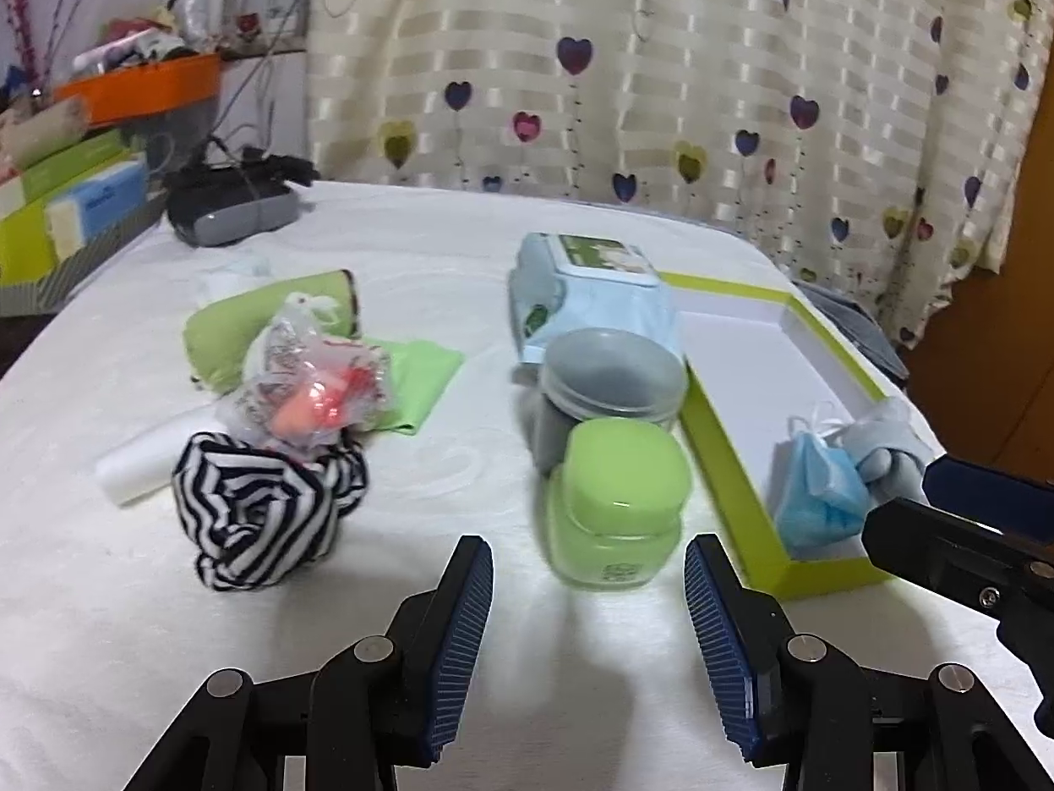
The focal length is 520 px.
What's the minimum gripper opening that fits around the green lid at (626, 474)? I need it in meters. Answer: 0.049 m.
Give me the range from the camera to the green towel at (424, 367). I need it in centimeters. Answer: 30.6 cm.
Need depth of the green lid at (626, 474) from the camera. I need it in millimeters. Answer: 190 mm.
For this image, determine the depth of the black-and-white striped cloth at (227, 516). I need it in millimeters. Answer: 166 mm.
